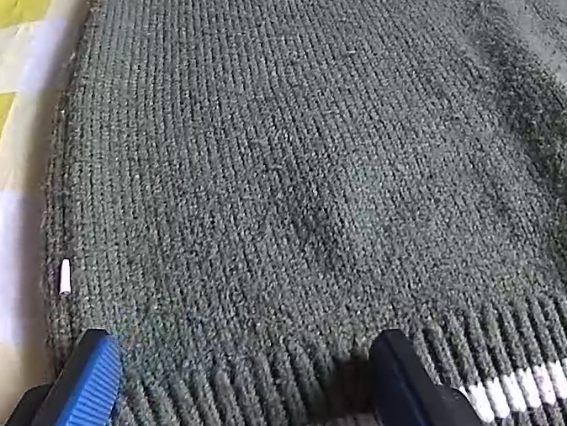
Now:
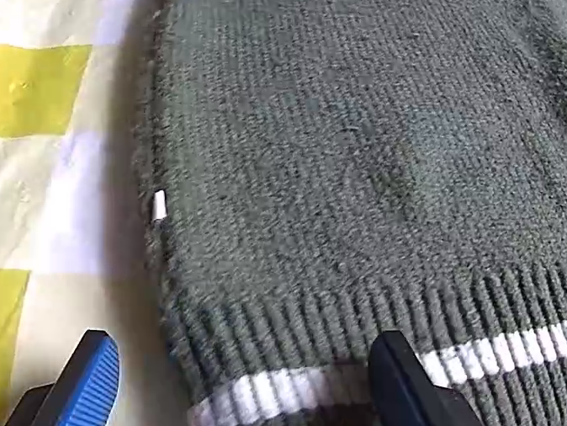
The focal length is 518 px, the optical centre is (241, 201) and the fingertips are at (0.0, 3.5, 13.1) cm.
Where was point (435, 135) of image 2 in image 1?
[369, 167]
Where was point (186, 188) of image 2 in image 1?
[93, 255]
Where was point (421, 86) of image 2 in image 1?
[355, 111]
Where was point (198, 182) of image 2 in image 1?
[106, 246]
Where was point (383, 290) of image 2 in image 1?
[307, 349]
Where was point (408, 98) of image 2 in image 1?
[339, 127]
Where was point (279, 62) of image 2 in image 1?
[200, 98]
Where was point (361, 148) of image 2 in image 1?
[284, 190]
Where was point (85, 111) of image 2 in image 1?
[4, 166]
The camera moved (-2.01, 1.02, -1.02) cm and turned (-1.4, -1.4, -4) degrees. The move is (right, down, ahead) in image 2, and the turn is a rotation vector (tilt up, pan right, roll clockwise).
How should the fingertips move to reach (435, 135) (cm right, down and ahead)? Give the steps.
Match in image 1: (369, 167)
Lens distortion: too large to triangulate
Estimated depth ≈ 15.6 cm
Right of the camera ≈ 6.2 cm
Down from the camera ≈ -2.1 cm
Offset = (right, down, depth) - fingertips = (6.2, -2.1, 15.6) - (0.0, 3.5, 13.1) = (6.2, -5.6, 2.5) cm
Would closing now pinch that exact spot? no
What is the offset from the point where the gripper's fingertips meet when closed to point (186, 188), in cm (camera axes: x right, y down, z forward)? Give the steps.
Match in image 1: (93, 255)
Lens distortion: small
Without the rotation = (93, 255) rotated by (1.4, 1.4, 4) degrees = (104, 232)
Shift in x = 104 - 186 = -82 px
Pixels from centre = 104 - 241 = -137 px
Depth = (focal length * move right - pixels from centre * move ahead) / shift = (518 * (-2.01) - (-137) * (-1.02)) / (-82) = (-1041.18 - 139.74) / (-82) = -1180.92 / (-82) = 14.4 cm
Right of the camera = (x - centre x) * depth / focal length = (186 - 241) * 14.4 / 518 = -1.5 cm
Down from the camera = (y - centre y) * depth / focal length = (188 - 201) * 14.4 / 518 = -0.4 cm
Offset = (right, down, depth) - fingertips = (-1.5, -0.4, 14.4) - (0.0, 3.5, 13.1) = (-1.5, -3.9, 1.3) cm
Would closing now pinch that exact spot? no
